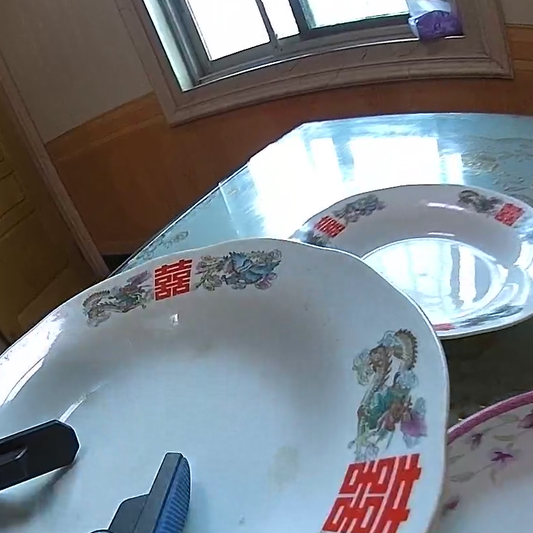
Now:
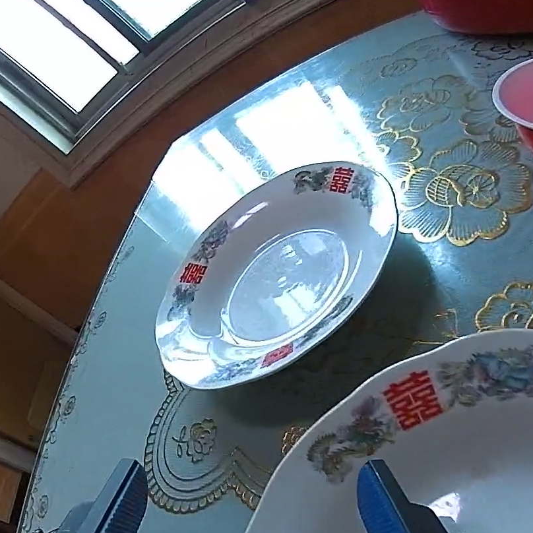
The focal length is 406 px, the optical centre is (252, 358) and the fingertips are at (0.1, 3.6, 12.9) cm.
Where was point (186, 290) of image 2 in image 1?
[317, 237]
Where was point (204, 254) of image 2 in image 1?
[346, 216]
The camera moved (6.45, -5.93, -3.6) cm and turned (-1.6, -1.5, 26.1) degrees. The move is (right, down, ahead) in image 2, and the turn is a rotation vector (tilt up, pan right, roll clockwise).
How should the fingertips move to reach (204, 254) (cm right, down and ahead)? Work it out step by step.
In image 1: (346, 216)
Lens distortion: too large to triangulate
Depth ~ 34.5 cm
Right of the camera ~ -4.1 cm
Down from the camera ~ -9.0 cm
Offset = (right, down, depth) - fingertips = (-4.1, -9.0, 34.5) - (0.1, 3.6, 12.9) = (-4.2, -12.6, 21.6) cm
Is that point where the fingertips would close? no
